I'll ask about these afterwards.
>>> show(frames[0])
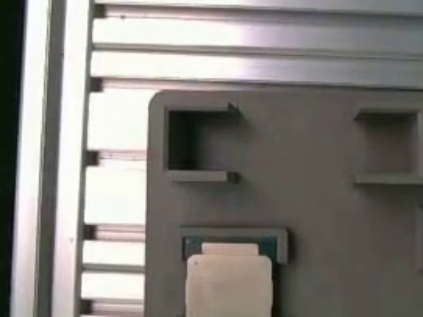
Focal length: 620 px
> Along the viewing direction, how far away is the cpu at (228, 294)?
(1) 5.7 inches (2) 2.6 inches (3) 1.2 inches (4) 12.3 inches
(4)
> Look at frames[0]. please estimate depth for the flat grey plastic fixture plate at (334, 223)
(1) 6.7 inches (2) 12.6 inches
(2)
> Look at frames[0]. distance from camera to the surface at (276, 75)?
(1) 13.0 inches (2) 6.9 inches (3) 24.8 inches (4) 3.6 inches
(1)
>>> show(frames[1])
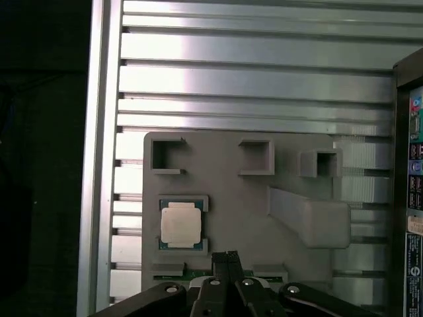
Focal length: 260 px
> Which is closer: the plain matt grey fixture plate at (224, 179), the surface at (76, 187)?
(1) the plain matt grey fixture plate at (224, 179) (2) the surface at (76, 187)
(1)
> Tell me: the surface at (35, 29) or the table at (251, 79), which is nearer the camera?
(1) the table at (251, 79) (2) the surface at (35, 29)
(1)
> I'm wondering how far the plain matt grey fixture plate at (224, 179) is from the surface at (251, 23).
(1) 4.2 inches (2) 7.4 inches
(2)
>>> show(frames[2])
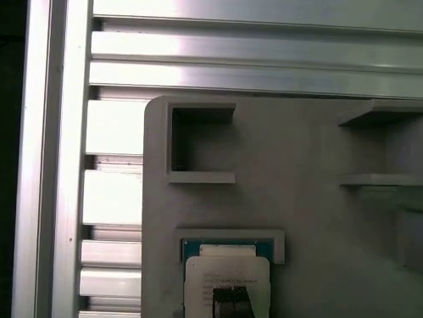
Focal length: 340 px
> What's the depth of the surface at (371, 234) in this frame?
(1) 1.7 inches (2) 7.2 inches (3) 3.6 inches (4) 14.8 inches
(2)
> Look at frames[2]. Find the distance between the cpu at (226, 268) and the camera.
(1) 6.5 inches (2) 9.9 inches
(1)
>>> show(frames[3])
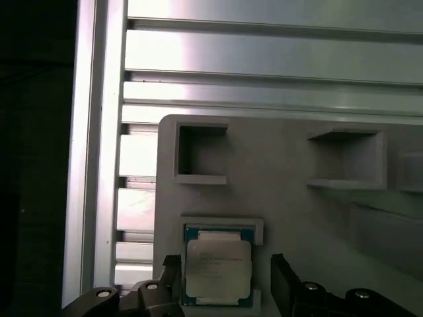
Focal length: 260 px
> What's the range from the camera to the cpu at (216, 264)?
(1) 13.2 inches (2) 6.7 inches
(2)
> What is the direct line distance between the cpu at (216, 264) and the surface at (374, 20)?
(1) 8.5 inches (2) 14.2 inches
(1)
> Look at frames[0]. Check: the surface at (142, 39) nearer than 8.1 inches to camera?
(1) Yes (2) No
(2)
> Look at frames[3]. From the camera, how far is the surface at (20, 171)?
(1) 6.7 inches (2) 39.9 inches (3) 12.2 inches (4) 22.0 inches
(2)
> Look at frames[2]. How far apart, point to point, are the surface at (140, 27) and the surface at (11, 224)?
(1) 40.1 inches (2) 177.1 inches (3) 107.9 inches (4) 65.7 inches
(1)
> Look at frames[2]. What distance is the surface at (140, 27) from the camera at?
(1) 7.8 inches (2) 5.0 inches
(1)
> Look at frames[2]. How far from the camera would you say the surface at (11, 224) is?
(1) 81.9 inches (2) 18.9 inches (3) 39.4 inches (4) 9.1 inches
(3)
